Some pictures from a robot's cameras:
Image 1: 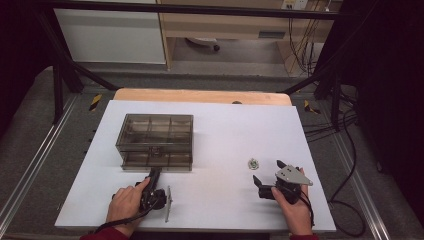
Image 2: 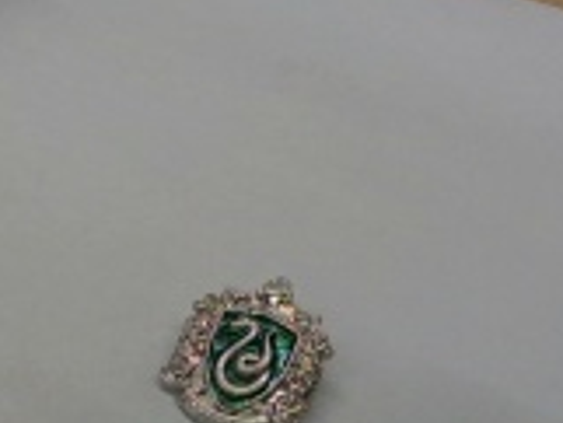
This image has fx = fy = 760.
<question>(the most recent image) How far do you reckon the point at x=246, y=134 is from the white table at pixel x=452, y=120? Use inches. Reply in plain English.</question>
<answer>roughly 3.1 inches</answer>
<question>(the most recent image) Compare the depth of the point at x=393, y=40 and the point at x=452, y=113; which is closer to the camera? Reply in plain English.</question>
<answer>The point at x=452, y=113 is the nearer one.</answer>
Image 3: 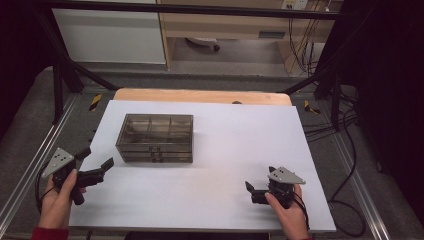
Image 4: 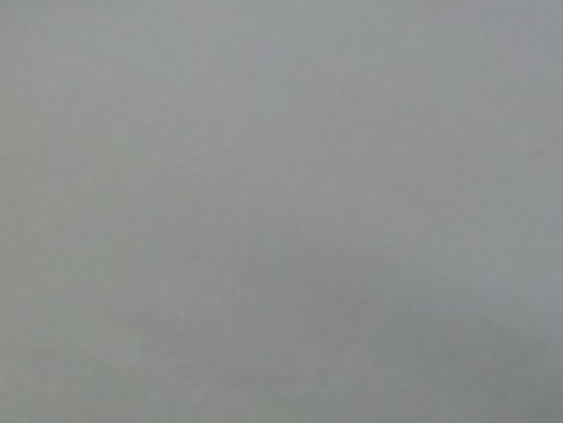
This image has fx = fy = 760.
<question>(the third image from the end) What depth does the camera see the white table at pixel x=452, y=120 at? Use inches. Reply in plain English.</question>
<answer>Depth: 11.1 inches.</answer>
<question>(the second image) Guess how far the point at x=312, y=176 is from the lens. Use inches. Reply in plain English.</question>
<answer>Depth: 9.5 inches.</answer>
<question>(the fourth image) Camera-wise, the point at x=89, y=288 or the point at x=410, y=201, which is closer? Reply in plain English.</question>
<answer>Pretty sure it's the point at x=89, y=288.</answer>
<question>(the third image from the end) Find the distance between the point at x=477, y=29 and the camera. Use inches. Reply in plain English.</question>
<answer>The point at x=477, y=29 sits about 13.8 inches away.</answer>
